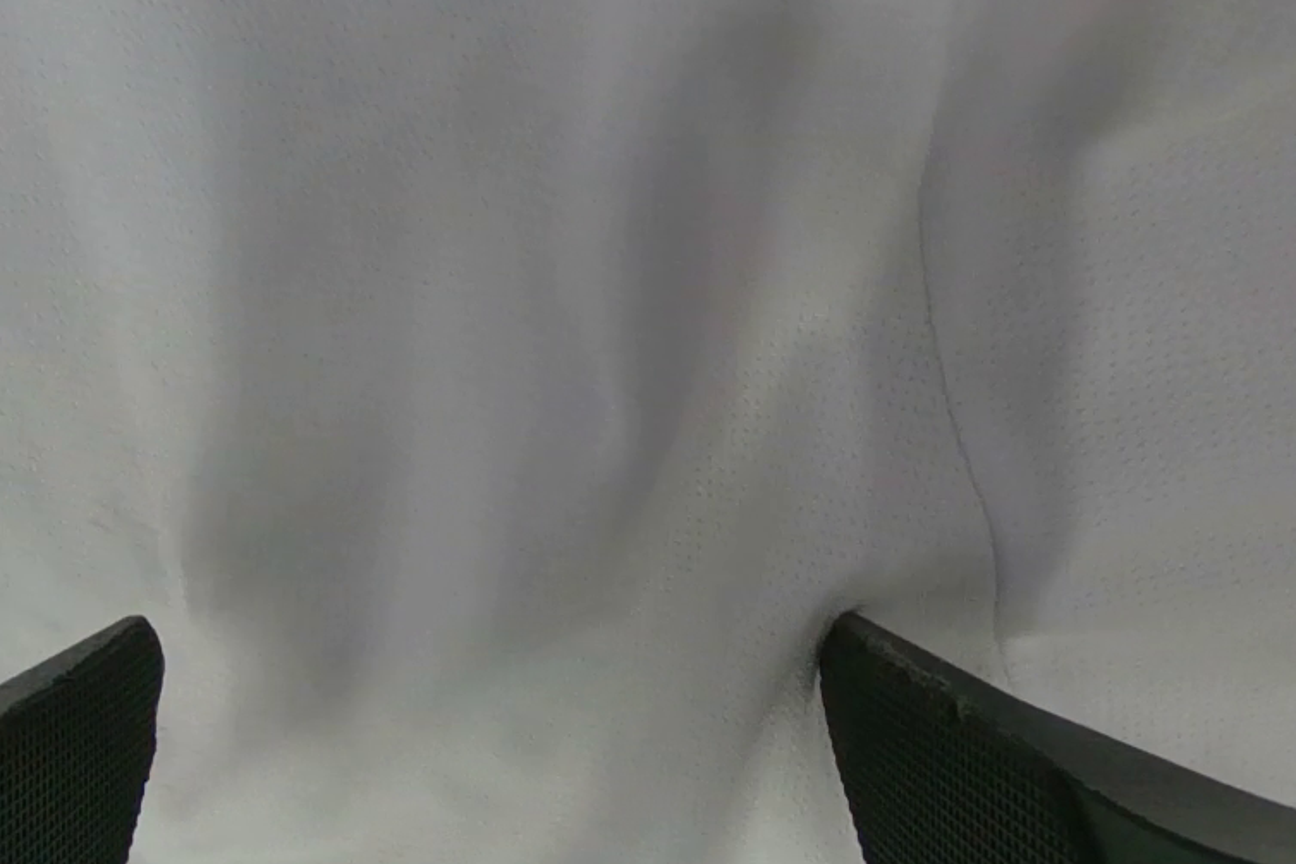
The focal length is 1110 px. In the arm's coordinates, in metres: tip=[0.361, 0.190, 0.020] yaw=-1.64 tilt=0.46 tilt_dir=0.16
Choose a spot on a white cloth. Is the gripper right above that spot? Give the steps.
White cloth: at (482, 292)
Spot straight below the gripper: (502, 606)
Offset right in the picture ~ -0.001 m
Offset up in the picture ~ 0.044 m
Picture right, in the arm's axes = (cos(yaw), sin(yaw)) = (cos(-1.64), sin(-1.64)) = (-0.069, -0.998)
Picture up, in the arm's axes = (-sin(yaw), cos(yaw)) = (0.998, -0.069)
Move = offset right * picture right + offset up * picture up = -0.001 * (-0.069, -0.998) + 0.044 * (0.998, -0.069) = (0.044, -0.002) m
New position = tip + move = (0.361, 0.190) + (0.044, -0.002) = (0.405, 0.188) m
Distance to move = sqrt(0.044**2 + (-0.002)**2) = 0.044 m
Lined up (within 0.02 m)? 0.044 >= 0.02, so no
